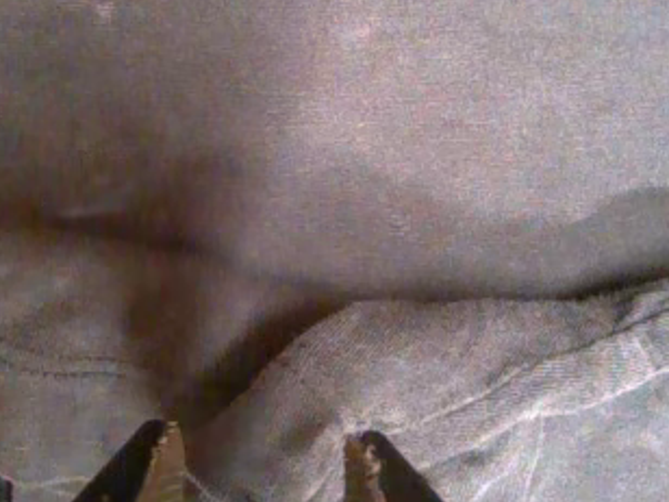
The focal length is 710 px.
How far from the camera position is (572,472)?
6.68 inches

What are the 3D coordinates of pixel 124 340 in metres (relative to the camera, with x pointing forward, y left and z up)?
(0.143, 0.043, -0.018)

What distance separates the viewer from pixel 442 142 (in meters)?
0.147

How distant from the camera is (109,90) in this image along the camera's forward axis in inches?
5.19

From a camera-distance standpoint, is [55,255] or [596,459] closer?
[55,255]

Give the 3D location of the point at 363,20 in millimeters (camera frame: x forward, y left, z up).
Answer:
(138, -6, 46)

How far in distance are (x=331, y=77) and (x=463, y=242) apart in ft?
0.149

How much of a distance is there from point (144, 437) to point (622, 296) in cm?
11.5

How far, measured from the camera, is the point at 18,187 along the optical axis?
0.436ft

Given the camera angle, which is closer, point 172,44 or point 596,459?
point 172,44

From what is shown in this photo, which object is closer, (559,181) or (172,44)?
(172,44)

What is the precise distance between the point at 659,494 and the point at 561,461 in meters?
0.027

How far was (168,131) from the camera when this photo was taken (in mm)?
136

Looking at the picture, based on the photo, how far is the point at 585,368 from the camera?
0.156 m

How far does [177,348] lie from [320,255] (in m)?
0.036

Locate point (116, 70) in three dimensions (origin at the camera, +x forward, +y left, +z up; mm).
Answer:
(131, 42, 35)

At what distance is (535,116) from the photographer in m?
0.150

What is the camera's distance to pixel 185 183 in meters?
0.139

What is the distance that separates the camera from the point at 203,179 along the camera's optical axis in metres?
0.140

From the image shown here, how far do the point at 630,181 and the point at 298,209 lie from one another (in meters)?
0.073
